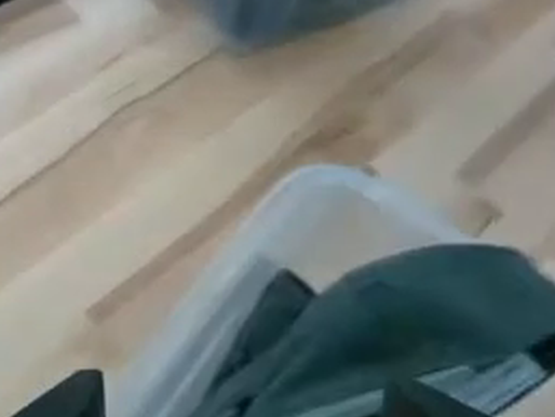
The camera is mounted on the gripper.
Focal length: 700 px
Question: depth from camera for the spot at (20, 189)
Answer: The camera is 0.44 m from the spot at (20, 189).

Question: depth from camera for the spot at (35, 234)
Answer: The camera is 0.42 m from the spot at (35, 234).

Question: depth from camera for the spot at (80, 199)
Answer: The camera is 0.45 m from the spot at (80, 199).

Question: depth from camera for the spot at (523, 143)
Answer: The camera is 0.57 m from the spot at (523, 143).

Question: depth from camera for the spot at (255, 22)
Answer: The camera is 0.53 m from the spot at (255, 22).

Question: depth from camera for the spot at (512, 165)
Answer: The camera is 0.56 m from the spot at (512, 165).

